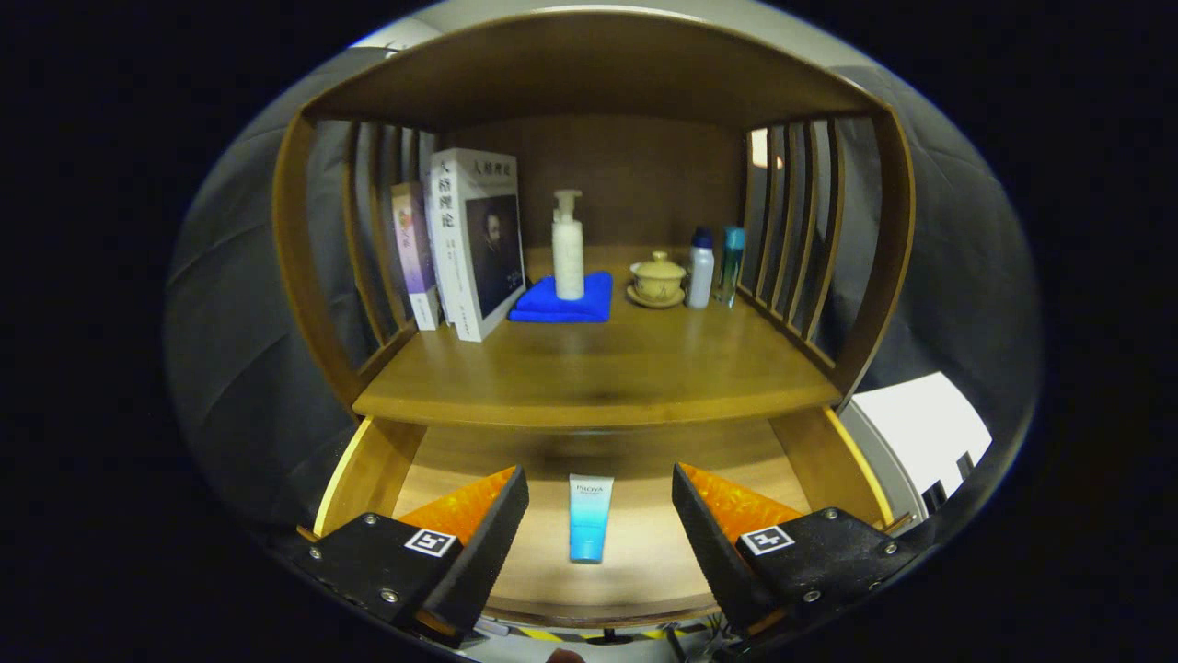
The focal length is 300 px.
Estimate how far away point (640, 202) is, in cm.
45.3
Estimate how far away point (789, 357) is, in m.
0.32
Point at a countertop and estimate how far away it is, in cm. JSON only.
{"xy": [598, 373], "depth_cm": 30.4}
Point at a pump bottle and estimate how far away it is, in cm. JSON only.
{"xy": [568, 247], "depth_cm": 39.4}
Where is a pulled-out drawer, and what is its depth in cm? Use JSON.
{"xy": [368, 465], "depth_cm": 22.4}
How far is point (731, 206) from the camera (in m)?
0.45
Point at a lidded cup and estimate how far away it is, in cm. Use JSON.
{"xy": [658, 279], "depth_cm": 40.1}
